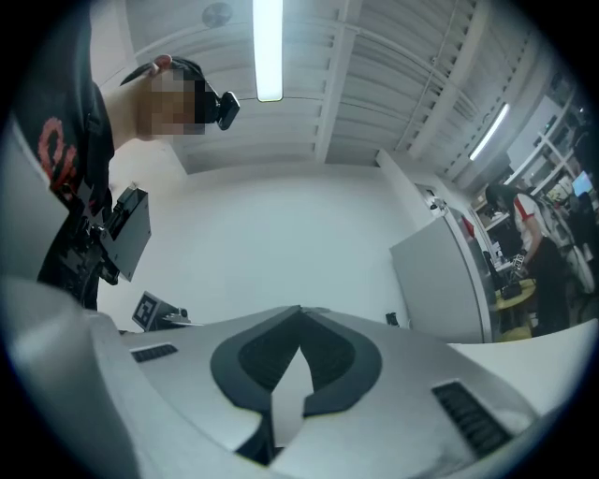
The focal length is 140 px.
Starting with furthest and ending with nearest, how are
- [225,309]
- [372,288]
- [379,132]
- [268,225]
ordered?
1. [379,132]
2. [268,225]
3. [372,288]
4. [225,309]

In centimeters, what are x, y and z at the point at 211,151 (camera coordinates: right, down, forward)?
(-111.8, -106.9, 142.9)

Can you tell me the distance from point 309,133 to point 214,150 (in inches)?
46.33

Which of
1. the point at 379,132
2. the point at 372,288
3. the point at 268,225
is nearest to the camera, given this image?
the point at 372,288

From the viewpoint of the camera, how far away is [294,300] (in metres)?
0.931

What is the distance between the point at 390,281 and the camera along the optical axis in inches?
41.11

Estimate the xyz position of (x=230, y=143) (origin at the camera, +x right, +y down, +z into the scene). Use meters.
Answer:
(-0.841, -1.119, 1.415)

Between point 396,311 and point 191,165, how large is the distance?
108.62 inches

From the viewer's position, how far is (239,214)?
1.218 meters

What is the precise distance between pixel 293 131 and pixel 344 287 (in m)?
1.719

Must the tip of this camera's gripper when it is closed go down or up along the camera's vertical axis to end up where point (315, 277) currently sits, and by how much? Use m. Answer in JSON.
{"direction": "down", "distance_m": 0.247}

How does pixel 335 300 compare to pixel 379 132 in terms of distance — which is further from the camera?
pixel 379 132

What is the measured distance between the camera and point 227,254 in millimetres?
1041

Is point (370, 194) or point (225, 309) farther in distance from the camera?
point (370, 194)

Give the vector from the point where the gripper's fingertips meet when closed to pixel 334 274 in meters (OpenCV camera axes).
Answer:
(0.263, 0.234, 0.935)

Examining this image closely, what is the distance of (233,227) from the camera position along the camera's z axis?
1.151m

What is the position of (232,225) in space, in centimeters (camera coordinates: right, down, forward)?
(-59.5, -9.5, 116.1)

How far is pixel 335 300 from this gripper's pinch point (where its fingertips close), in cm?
97.1

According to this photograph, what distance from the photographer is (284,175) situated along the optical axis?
4.946 ft

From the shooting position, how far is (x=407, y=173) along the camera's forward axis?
1.431 metres

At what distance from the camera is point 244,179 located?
1.443 m

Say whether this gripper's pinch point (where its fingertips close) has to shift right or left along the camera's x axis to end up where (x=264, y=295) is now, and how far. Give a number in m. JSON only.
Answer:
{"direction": "left", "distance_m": 0.248}

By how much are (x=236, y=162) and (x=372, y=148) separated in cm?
191.2

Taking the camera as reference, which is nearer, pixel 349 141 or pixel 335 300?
pixel 335 300

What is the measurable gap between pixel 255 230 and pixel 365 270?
0.970 m

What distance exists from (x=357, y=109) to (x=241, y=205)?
5.500 feet

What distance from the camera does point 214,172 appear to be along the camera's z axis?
147.9 centimetres
